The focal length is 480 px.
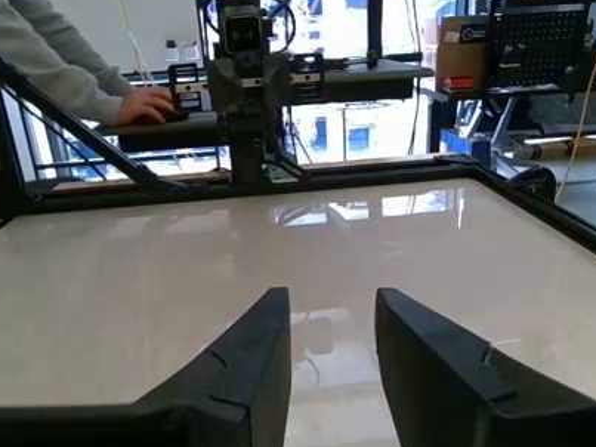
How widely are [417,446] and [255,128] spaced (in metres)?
0.674

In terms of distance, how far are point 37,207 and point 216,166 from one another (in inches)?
11.80

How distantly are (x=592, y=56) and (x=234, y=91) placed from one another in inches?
97.86

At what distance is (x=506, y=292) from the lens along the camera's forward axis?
0.453m

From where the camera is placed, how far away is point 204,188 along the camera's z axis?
767mm

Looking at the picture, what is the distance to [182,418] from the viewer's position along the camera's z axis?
35 mm

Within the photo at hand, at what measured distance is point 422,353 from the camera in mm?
77

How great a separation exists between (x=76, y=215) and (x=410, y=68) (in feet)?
2.583

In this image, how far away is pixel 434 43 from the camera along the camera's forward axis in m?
2.511

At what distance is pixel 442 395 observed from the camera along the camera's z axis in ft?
0.231

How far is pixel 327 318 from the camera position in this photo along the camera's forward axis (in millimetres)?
427

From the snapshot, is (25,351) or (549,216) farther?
(549,216)

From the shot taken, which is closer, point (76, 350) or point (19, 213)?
point (76, 350)

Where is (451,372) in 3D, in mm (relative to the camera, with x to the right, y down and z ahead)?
(21, 21, 67)

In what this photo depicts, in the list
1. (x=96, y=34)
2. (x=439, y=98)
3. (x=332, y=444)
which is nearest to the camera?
(x=332, y=444)

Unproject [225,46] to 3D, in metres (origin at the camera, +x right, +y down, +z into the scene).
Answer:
(-0.087, -0.212, 0.575)

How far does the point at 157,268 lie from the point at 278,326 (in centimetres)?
47.9

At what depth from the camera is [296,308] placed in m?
0.445

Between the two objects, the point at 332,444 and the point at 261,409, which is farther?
the point at 332,444

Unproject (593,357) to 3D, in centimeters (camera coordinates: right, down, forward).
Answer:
(22.2, 10.0, 36.0)

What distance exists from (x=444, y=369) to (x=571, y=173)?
4.290 meters

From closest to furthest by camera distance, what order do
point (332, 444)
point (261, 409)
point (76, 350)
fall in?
point (261, 409), point (332, 444), point (76, 350)

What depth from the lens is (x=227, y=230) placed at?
0.637 m
